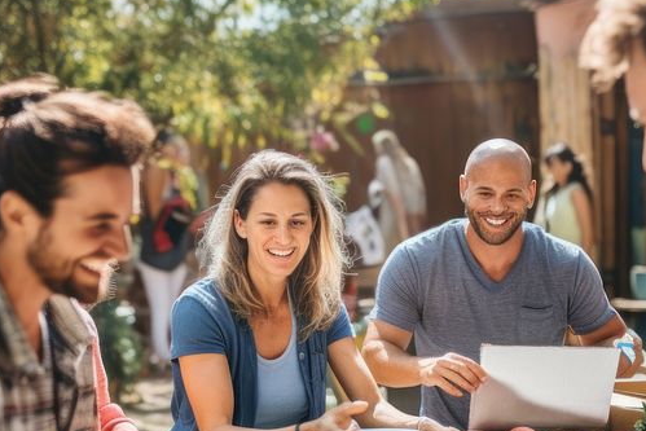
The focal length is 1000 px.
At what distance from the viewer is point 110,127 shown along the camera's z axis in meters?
1.61

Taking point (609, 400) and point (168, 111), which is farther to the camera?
point (168, 111)

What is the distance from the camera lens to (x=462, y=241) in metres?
3.79

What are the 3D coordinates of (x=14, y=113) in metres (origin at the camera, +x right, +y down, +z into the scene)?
(-0.54, -0.18, 1.74)

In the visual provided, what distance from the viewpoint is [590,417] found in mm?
2895

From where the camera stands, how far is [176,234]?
30.1ft

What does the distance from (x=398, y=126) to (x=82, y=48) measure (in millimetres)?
4727

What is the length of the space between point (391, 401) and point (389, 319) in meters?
1.95

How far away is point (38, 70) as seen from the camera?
894 centimetres

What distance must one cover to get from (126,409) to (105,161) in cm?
696

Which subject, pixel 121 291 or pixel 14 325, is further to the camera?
pixel 121 291

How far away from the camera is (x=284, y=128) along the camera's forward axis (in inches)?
392

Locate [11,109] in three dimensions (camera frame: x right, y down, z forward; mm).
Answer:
(-545, -185, 1746)

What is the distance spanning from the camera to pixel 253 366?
2.97 metres

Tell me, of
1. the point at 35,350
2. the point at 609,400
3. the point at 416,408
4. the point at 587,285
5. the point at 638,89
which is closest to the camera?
the point at 638,89

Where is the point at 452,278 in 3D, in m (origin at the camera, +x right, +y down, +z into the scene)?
(0.48, 0.24, 3.73)

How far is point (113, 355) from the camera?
26.0ft

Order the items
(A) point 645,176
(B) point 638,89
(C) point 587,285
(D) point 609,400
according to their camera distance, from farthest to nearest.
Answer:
(A) point 645,176, (C) point 587,285, (D) point 609,400, (B) point 638,89

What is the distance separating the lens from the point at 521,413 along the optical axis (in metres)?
2.89

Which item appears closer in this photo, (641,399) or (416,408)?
(641,399)

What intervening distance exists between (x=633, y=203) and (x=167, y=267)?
14.0ft

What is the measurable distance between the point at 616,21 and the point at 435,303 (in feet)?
7.98

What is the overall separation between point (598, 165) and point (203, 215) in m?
3.54
